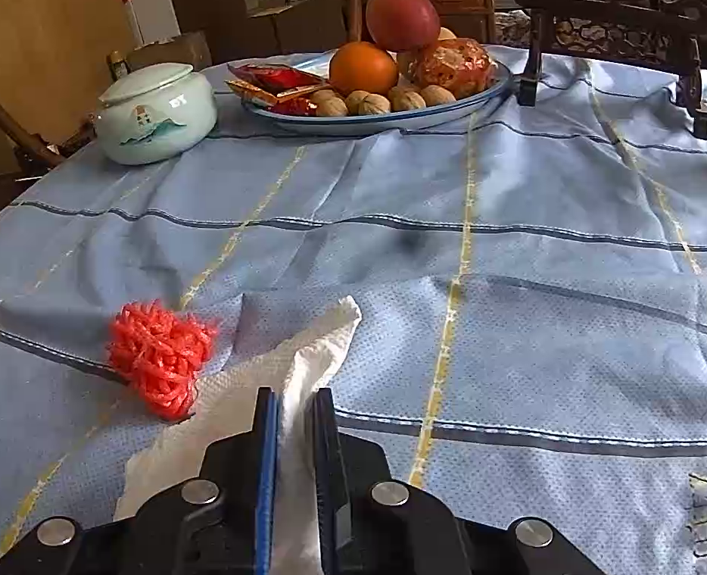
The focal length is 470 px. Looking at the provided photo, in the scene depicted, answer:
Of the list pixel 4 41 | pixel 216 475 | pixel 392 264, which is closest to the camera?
pixel 216 475

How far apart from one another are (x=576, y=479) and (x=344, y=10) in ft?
11.120

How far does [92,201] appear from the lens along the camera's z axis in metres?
0.393

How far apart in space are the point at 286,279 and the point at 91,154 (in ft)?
1.277

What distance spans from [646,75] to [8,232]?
805 mm

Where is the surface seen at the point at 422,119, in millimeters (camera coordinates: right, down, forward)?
(65, -152, 403)

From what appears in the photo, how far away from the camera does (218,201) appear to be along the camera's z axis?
35.5cm

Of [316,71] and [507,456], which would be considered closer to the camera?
[507,456]

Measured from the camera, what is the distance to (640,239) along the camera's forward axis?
0.261m

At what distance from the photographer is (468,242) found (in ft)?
0.907

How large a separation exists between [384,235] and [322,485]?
21.9 cm

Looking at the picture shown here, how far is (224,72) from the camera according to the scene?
675mm

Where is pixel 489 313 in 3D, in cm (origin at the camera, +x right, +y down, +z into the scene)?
(6.9, 1.3, 22.9)

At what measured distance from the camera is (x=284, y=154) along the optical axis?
40.7 cm

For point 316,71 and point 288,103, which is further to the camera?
point 316,71

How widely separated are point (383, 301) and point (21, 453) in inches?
8.03

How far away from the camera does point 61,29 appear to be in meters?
1.615

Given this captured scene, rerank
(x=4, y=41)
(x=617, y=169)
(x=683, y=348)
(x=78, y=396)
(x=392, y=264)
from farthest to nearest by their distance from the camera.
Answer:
(x=4, y=41)
(x=617, y=169)
(x=392, y=264)
(x=78, y=396)
(x=683, y=348)

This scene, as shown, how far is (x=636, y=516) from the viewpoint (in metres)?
0.138

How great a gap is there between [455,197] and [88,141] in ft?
6.162

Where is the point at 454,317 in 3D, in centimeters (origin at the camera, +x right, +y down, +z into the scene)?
(5.1, 1.5, 23.0)

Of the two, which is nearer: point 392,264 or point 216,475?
point 216,475

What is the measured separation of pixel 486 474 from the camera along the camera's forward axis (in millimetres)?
165
